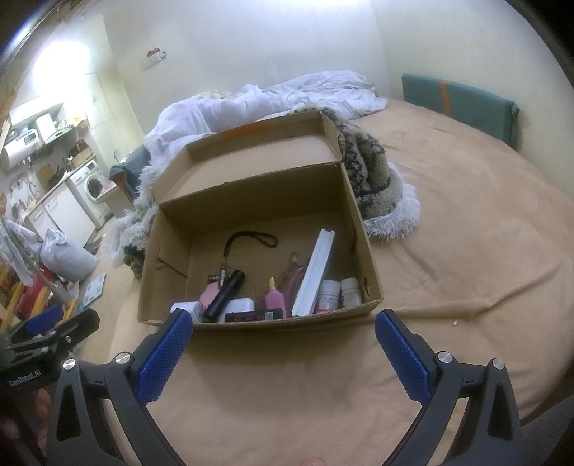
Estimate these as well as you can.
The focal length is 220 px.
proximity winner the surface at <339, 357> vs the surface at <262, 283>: surface at <339, 357>
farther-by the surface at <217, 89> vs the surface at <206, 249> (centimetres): 91.0
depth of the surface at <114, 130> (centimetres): 218.1
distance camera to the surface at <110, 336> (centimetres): 85.3
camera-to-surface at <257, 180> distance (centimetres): 28.3
